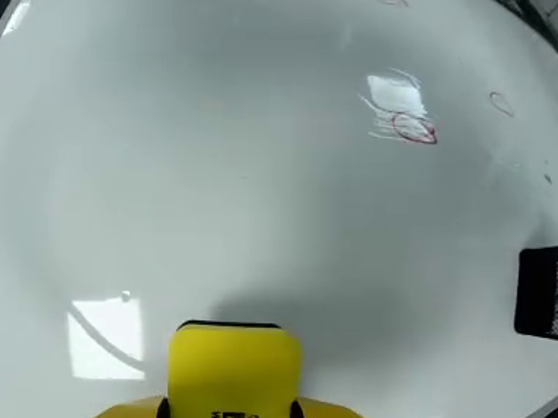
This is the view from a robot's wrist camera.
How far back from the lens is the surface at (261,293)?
15.9 centimetres

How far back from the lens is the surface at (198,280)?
15.5 centimetres

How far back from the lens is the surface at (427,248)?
18.5 centimetres

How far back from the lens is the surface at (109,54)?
17.8 centimetres

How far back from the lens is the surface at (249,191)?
17.1 centimetres

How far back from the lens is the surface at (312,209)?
17.5 centimetres

